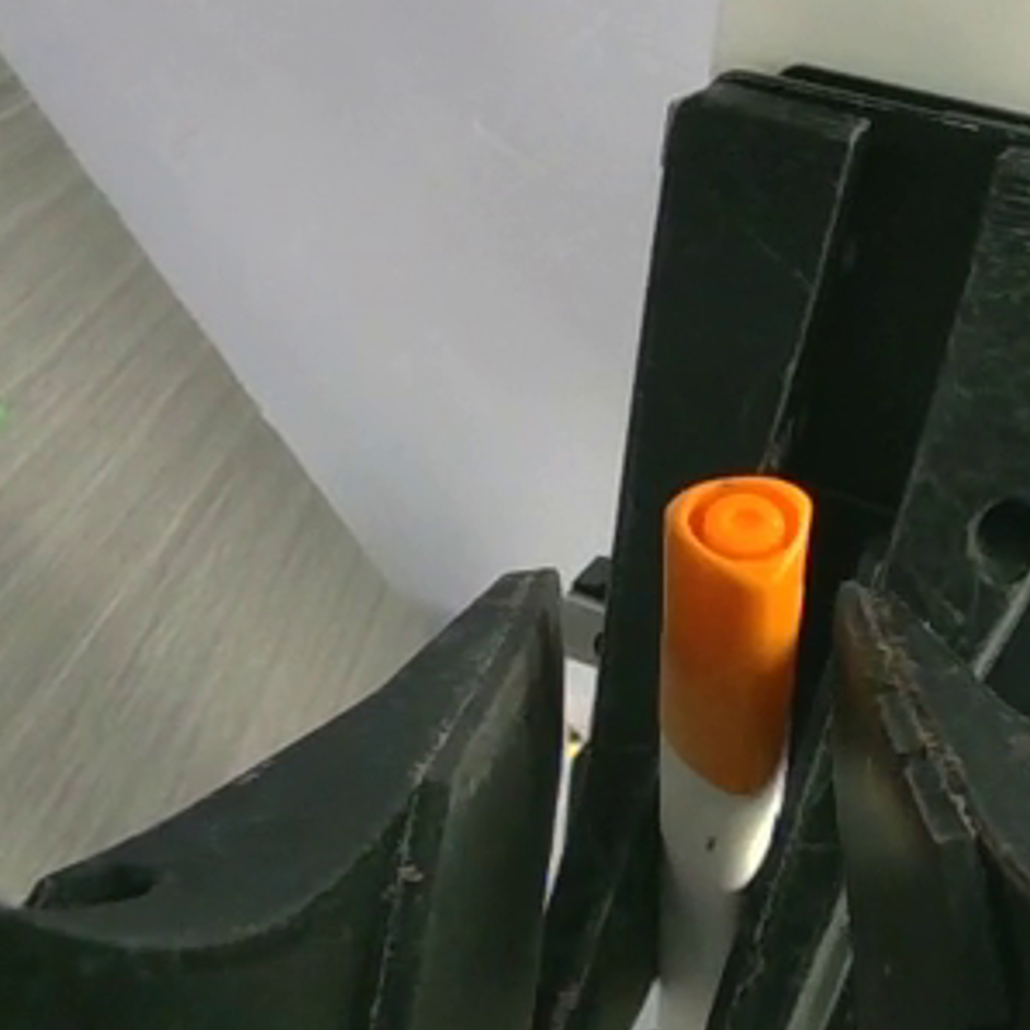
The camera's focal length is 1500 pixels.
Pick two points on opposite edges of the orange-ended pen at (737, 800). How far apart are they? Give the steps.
Physical size: about 1.2 cm
Endpoints: (661, 797), (779, 802)
Size in the image = sqrt((779 - 661)^2 + (802 - 797)^2) = 118 px
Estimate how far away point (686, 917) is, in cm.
15.8
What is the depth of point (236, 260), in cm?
59.6
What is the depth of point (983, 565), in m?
0.164
